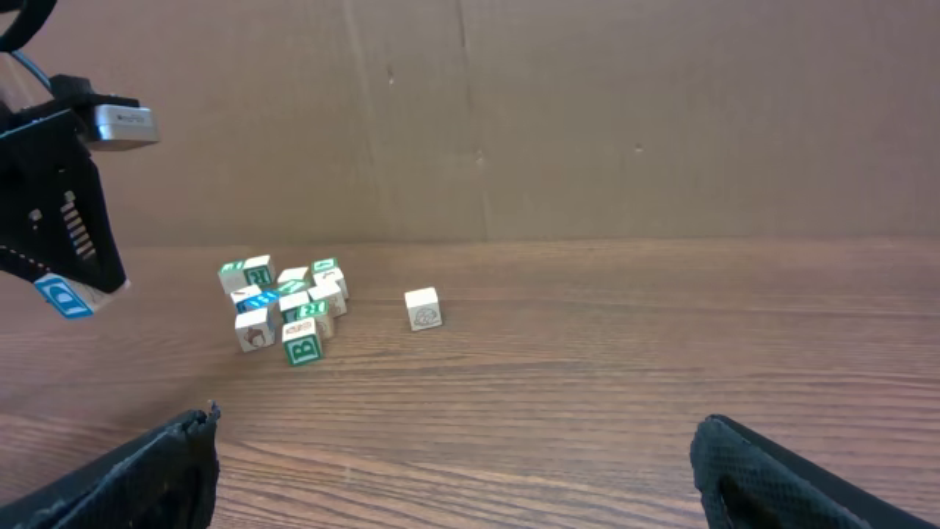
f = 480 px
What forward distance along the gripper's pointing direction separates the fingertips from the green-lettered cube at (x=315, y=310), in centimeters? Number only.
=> 33.9
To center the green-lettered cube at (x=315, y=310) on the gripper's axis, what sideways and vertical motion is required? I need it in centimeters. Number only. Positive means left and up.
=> [15.3, -17.0]
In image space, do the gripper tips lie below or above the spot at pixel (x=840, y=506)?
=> above
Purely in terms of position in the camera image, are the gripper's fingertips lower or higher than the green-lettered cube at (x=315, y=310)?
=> lower
